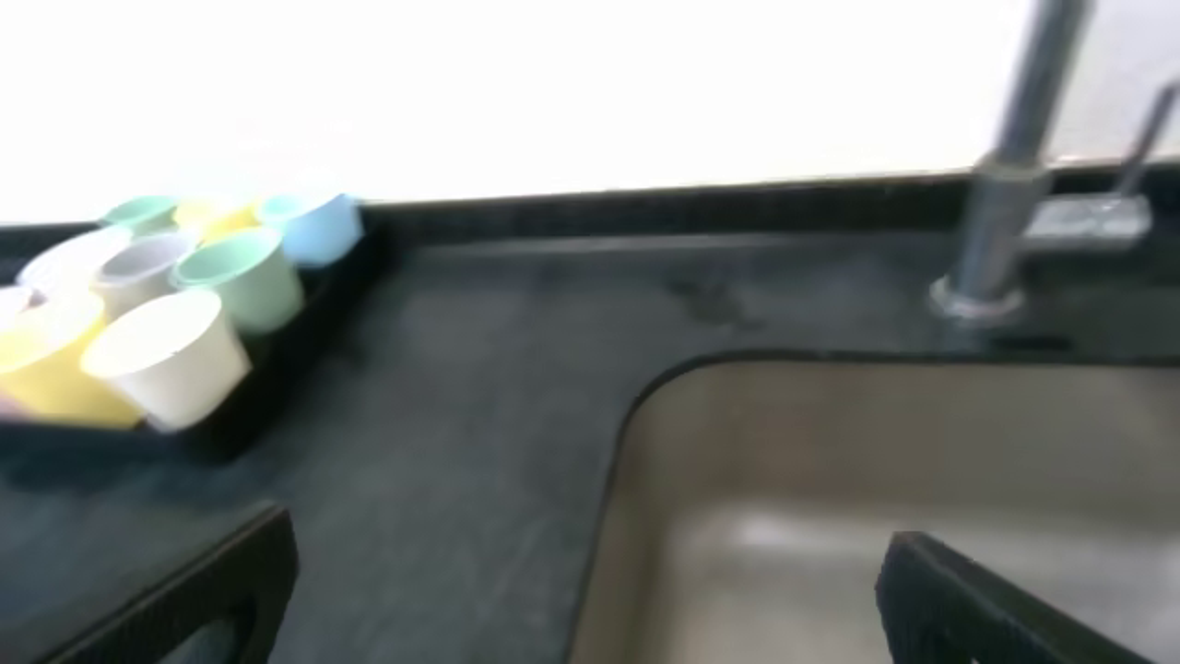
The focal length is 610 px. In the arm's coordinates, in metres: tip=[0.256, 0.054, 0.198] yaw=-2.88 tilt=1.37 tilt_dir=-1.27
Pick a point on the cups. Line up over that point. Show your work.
Cups: at (170, 351)
Where the gripper would land: below the picture
Error right in the picture ~ -0.272 m
Error up in the picture ~ 0.205 m
Picture right, in the arm's axes = (cos(yaw), sin(yaw)) = (cos(-2.88), sin(-2.88)) = (-0.966, -0.259)
Picture up, in the arm's axes = (-sin(yaw), cos(yaw)) = (0.259, -0.966)
Move = error right * picture right + error up * picture up = -0.272 * (-0.966, -0.259) + 0.205 * (0.259, -0.966) = (0.316, -0.128) m
New position = tip + move = (0.256, 0.054) + (0.316, -0.128) = (0.572, -0.074) m
Length of the move = sqrt(0.316**2 + (-0.128)**2) = 0.341 m
Lined up before moving (within 0.02 m)? 0.341 >= 0.02, so no
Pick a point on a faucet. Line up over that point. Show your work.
Faucet: at (1007, 185)
Where the gripper would land: below the picture
Error right in the picture ~ 0.211 m
Error up in the picture ~ 0.261 m
Picture right, in the arm's axes = (cos(yaw), sin(yaw)) = (cos(-2.88), sin(-2.88)) = (-0.966, -0.259)
Picture up, in the arm's axes = (-sin(yaw), cos(yaw)) = (0.259, -0.966)
Move = error right * picture right + error up * picture up = 0.211 * (-0.966, -0.259) + 0.261 * (0.259, -0.966) = (-0.136, -0.307) m
New position = tip + move = (0.256, 0.054) + (-0.136, -0.307) = (0.120, -0.253) m
Length of the move = sqrt((-0.136)**2 + (-0.307)**2) = 0.336 m
Lined up before moving (within 0.02 m)? 0.336 >= 0.02, so no
